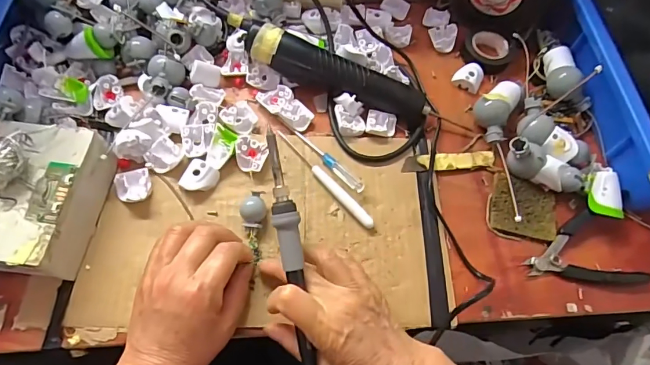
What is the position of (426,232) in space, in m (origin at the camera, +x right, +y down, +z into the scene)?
(0.099, 0.048, 0.416)

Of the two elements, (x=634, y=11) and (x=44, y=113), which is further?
(x=634, y=11)

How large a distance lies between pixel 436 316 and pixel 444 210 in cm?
10.4

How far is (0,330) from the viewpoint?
13.85 inches

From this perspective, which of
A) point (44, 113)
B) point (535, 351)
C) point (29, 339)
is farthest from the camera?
point (535, 351)

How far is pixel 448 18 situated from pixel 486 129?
0.167 metres

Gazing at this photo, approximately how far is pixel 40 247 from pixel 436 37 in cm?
47.0

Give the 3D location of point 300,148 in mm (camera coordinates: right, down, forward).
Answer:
(-25, -35, 446)

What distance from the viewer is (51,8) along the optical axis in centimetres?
43.4

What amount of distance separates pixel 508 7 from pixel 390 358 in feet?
1.384

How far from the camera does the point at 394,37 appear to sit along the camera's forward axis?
1.703ft

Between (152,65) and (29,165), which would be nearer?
(29,165)

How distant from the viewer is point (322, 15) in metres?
0.499

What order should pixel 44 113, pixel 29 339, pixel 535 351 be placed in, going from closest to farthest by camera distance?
1. pixel 29 339
2. pixel 44 113
3. pixel 535 351

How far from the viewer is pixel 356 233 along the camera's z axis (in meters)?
0.409

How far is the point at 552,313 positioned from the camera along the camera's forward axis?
397 mm

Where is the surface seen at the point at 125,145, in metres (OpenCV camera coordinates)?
(-0.186, -0.034, 0.399)

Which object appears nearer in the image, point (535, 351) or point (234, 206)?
point (234, 206)

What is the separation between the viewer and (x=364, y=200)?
424 millimetres

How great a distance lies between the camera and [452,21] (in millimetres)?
544

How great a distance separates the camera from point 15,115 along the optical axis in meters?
0.398

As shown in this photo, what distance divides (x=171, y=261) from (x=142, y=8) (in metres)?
0.302

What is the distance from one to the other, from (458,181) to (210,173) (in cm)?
25.3
